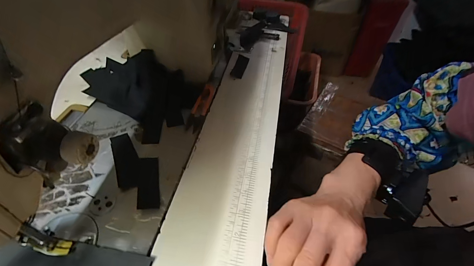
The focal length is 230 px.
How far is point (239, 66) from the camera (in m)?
0.454
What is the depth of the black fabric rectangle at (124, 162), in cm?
29.6
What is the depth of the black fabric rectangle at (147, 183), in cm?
27.9
